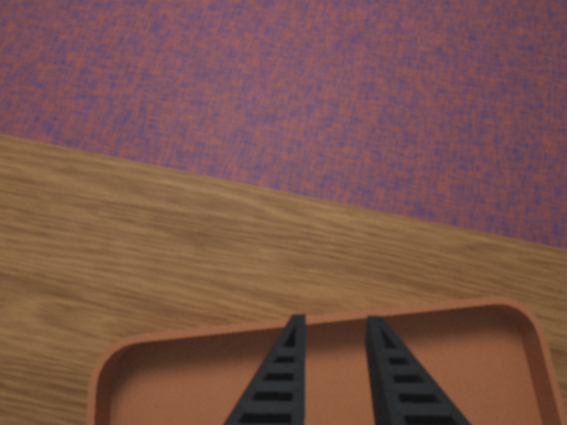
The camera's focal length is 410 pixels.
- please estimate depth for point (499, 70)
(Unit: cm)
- Approx. 115.4 centimeters.
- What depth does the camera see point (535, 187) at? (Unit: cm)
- Approx. 106.7 centimeters.
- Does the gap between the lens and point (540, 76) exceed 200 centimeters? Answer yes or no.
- No.
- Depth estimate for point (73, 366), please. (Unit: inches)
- Approx. 9.9 inches.
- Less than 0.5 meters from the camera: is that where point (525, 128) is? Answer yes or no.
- No.
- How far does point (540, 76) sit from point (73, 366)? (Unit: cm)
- Approx. 135.7 centimeters.
